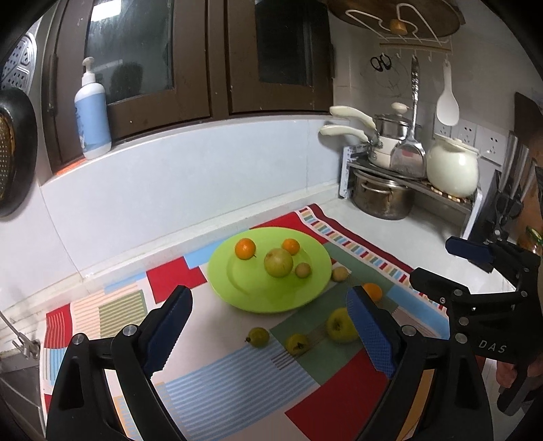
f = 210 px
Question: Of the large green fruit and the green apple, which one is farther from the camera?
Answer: The more distant is the large green fruit.

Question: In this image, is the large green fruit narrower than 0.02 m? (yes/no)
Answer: no

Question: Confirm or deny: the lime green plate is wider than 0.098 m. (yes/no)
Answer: yes

